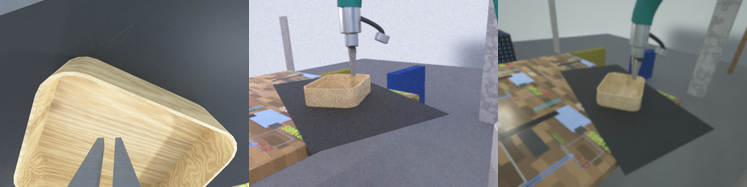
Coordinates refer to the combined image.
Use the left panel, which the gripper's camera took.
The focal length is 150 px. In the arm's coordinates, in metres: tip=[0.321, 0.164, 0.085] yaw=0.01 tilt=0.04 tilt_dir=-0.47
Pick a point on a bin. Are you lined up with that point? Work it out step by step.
Bin: at (118, 114)
Where the gripper would land: (111, 106)
Offset right in the picture ≈ 0.008 m
Offset up in the picture ≈ -0.011 m
Picture right, in the arm's axes = (cos(yaw), sin(yaw)) = (cos(0.01), sin(0.01)) = (1.000, 0.010)
Picture up, in the arm's axes = (-sin(yaw), cos(yaw)) = (-0.010, 1.000)
Move = offset right × picture right + offset up × picture up = 0.008 × (1.000, 0.010) + (-0.011) × (-0.010, 1.000) = (0.008, -0.011) m
New position = tip + move = (0.321, 0.164) + (0.008, -0.011) = (0.329, 0.153) m
Length of the move = √(0.008² + (-0.011)²) = 0.014 m
Lined up (within 0.02 m)? 0.014 < 0.02, so yes
